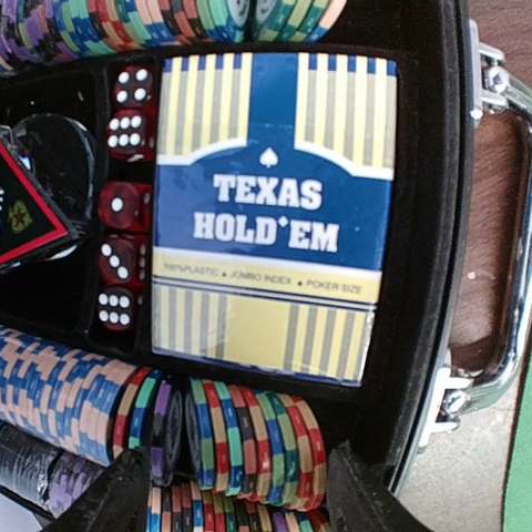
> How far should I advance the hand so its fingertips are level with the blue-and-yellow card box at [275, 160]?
approximately 3 cm
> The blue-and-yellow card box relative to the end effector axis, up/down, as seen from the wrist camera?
7 cm up
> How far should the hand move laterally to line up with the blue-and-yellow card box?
1 cm to the right
